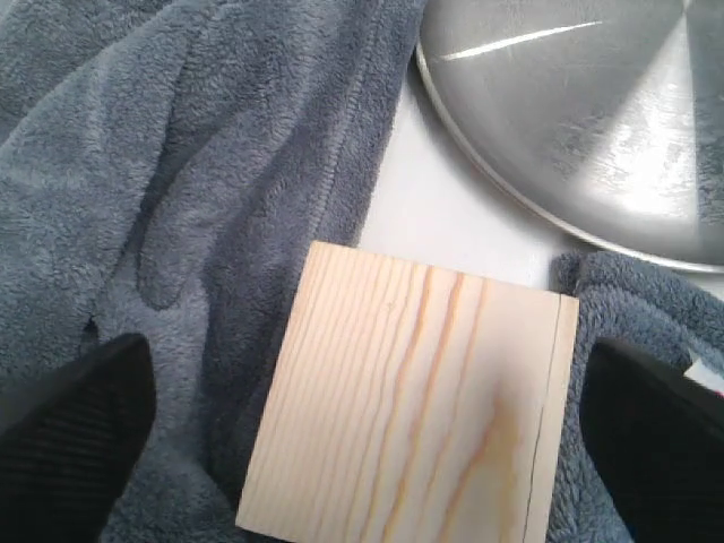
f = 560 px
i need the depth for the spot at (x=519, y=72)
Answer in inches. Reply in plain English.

Along the camera's viewing axis, the spot at (x=519, y=72) is 10.4 in out.

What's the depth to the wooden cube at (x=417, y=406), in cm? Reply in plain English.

The wooden cube at (x=417, y=406) appears at a camera distance of 15.3 cm.

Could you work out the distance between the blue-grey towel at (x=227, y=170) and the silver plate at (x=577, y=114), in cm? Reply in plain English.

The blue-grey towel at (x=227, y=170) and the silver plate at (x=577, y=114) sit about 15.9 cm from each other.

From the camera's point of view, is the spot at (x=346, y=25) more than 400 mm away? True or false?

False

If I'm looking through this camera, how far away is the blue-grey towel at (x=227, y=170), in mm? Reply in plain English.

Seen from the camera, the blue-grey towel at (x=227, y=170) lies at a depth of 232 mm.

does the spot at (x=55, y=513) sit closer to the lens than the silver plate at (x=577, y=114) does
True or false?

True

